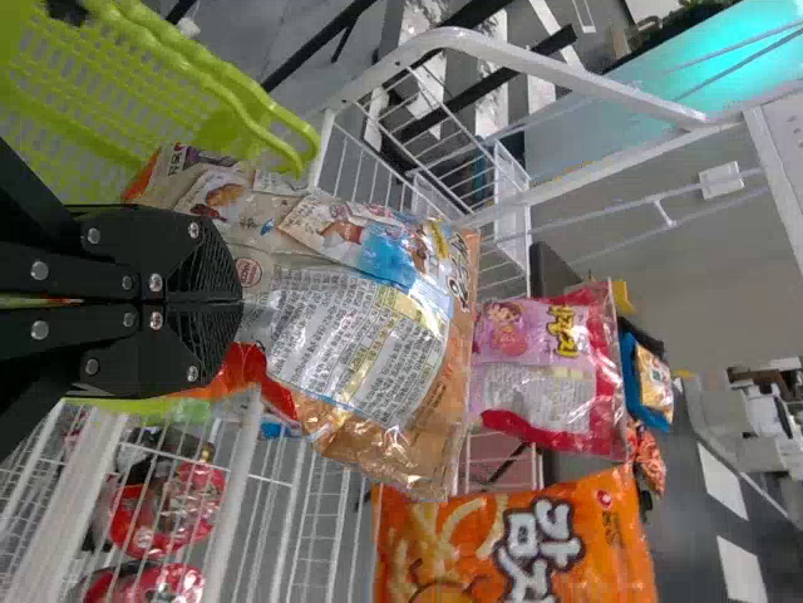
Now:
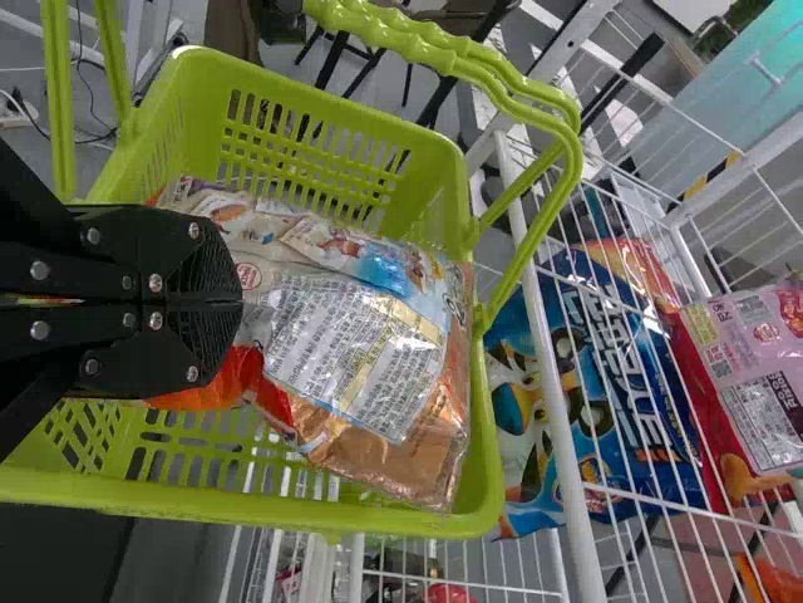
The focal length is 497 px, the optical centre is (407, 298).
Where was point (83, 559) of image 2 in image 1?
out of view
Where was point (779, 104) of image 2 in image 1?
[643, 132]
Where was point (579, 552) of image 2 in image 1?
[238, 456]
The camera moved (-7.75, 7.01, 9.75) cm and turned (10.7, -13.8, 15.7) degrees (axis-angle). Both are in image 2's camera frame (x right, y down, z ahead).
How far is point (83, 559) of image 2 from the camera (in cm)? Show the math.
Same point in image 1: out of view, so can't triangulate
Depth: about 64.5 cm
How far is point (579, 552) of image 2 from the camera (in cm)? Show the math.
Same point in image 1: (238, 456)
Lens distortion: small
Corrected for the turn = (238, 456) rotated by (-10.7, 13.8, -15.7) degrees = (417, 582)
Parallax in x = 417 - 579 = -162 px
Pixels from centre = 417 - 407 = 10 px
Depth = (focal length * move right - pixels from centre * move ahead) / parallax = (497 * (-7.75) - 10 * 9.75) / (-162) = (-3851.75 - 97.5) / (-162) = -3949.25 / (-162) = 24.4 cm
